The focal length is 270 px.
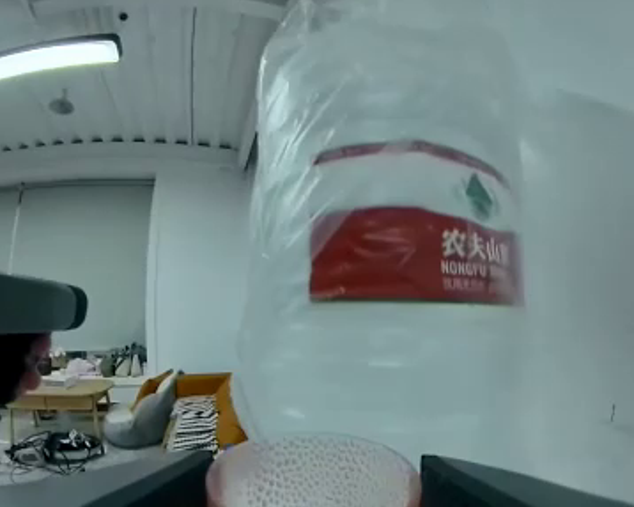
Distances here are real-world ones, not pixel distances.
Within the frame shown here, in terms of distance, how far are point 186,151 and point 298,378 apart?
3206mm

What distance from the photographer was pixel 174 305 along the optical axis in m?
2.457

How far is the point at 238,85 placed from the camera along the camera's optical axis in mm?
2072

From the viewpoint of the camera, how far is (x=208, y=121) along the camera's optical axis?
8.099 feet

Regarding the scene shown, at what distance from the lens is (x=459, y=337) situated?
0.497 feet

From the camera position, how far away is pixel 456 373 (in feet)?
0.492

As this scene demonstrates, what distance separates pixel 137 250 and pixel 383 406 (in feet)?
10.358

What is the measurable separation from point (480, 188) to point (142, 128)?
314.8 cm

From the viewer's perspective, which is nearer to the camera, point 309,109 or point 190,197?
point 309,109

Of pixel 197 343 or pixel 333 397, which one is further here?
pixel 197 343

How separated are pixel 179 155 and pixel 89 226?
4.085ft

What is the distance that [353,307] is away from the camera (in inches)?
5.95

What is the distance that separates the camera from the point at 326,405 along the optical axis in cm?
15.2

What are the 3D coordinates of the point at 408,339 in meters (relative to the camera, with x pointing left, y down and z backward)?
(-0.054, 0.048, -0.146)

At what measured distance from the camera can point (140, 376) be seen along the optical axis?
7.234 ft

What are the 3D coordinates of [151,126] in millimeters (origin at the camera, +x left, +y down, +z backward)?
(1596, -1321, -2416)

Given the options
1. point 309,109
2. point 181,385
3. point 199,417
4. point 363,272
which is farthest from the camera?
point 181,385

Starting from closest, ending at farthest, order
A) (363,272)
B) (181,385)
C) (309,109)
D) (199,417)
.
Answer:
(363,272) → (309,109) → (199,417) → (181,385)

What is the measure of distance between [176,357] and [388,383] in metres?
2.787

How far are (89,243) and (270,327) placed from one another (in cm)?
331.3

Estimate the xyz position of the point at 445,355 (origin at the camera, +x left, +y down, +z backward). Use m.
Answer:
(-0.081, 0.060, -0.149)

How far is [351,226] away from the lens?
0.158 meters

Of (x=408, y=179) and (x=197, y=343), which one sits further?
(x=197, y=343)
